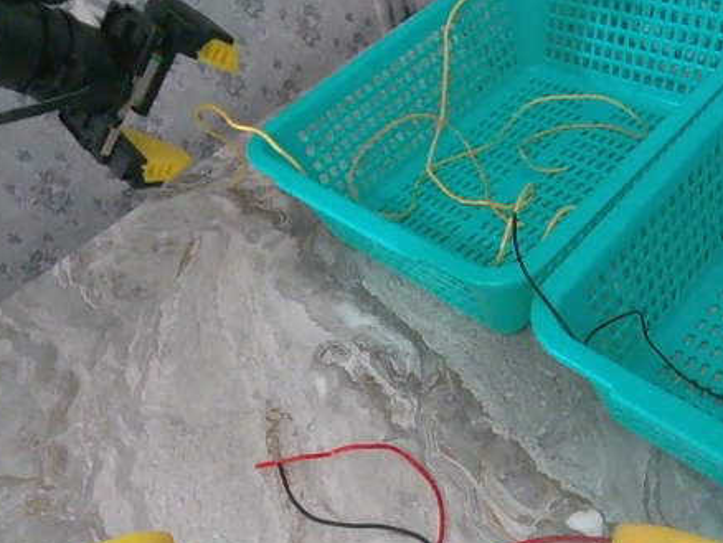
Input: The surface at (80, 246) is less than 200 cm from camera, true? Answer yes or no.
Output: yes
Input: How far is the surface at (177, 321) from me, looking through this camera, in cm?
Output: around 54.1 cm
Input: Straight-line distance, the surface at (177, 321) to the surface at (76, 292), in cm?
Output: around 12.5 cm
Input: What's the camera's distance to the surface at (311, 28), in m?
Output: around 0.789 m
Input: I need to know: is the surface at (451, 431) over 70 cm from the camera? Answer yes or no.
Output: no
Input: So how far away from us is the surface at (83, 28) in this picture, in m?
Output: around 0.419 m
